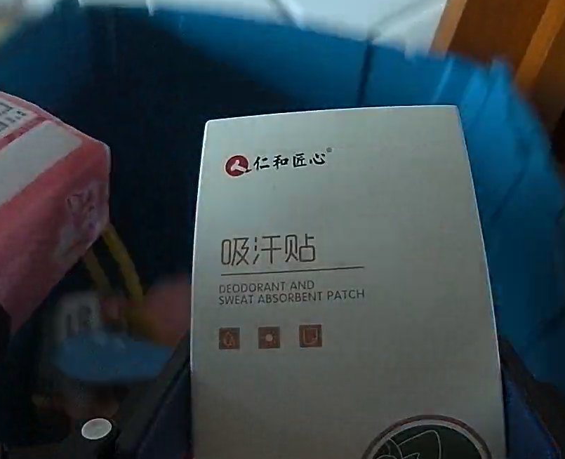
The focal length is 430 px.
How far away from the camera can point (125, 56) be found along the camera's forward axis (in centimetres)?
34.4

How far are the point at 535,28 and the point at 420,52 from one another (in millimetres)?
276

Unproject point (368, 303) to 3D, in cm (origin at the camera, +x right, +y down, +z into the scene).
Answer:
(2.1, 1.8, 10.4)

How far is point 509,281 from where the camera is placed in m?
0.223

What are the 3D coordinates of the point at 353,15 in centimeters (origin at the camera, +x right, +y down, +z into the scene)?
(9.2, -30.2, 55.1)

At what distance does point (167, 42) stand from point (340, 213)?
290 millimetres

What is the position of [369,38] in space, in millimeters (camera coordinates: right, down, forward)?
(65, -151, 314)

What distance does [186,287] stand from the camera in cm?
39.2

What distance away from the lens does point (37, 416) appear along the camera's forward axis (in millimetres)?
261

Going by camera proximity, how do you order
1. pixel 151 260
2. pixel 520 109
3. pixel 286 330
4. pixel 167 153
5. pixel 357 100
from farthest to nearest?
1. pixel 151 260
2. pixel 167 153
3. pixel 357 100
4. pixel 520 109
5. pixel 286 330

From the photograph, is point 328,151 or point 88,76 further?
point 88,76

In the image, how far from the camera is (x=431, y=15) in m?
0.543

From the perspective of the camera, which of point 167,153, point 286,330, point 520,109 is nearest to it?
point 286,330

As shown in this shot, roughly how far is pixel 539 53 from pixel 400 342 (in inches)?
20.59

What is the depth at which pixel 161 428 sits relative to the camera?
3.33 inches

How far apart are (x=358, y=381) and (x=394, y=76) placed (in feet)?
0.959

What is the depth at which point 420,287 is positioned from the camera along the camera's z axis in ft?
0.339

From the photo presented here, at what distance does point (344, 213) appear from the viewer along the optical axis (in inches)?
4.50

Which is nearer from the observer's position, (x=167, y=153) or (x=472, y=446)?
(x=472, y=446)

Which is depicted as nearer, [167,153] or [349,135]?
[349,135]

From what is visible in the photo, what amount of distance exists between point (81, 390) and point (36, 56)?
0.245 meters

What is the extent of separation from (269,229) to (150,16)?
29.0cm

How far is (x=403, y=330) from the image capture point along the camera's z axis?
100 mm
